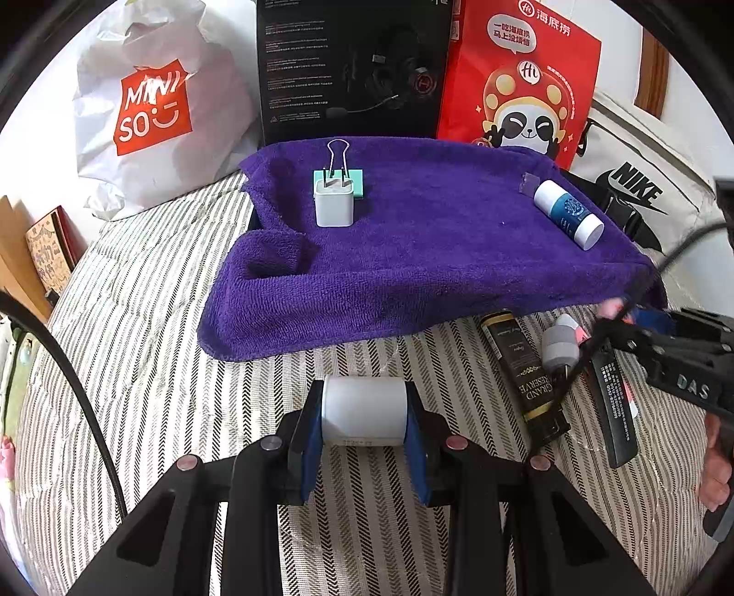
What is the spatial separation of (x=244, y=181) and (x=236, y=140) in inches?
2.15

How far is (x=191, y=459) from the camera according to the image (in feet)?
0.207

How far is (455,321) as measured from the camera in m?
0.151

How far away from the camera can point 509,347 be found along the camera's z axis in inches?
5.18

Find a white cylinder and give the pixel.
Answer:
(364, 410)

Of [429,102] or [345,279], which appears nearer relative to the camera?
[345,279]

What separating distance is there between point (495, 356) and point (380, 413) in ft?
0.264

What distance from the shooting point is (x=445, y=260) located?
0.177 metres

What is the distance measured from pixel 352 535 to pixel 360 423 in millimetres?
50

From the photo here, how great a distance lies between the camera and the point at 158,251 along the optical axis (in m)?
0.187

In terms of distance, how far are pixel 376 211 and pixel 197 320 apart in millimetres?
151

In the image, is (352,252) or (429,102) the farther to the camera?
(429,102)

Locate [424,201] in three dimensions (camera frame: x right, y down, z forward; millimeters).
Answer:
(53, -100, 222)

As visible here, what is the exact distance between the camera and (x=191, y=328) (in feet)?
0.474

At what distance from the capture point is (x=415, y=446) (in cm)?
8.0

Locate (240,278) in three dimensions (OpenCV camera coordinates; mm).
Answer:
(-53, -17, 115)

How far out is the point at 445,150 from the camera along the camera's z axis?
0.255 meters

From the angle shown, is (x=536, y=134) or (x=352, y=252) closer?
(x=352, y=252)
